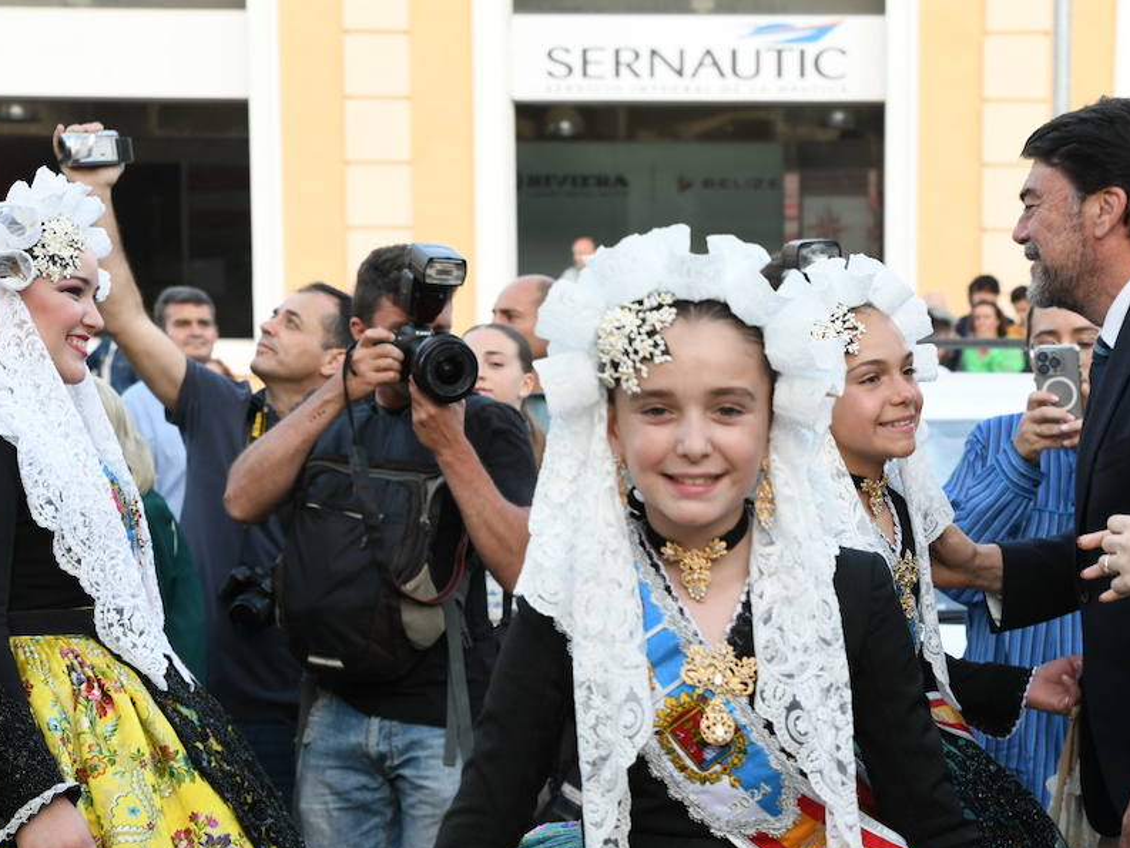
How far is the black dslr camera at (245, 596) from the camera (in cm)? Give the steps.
Edges: (249, 567), (249, 628)
True size ≈ 15.2 cm
Size in the image = 628 - 567 = 61 px
Focal length ≈ 2060 px
Depth = focal length · true size / size in the image = 2060 · 15.2 / 61 = 513.3 cm
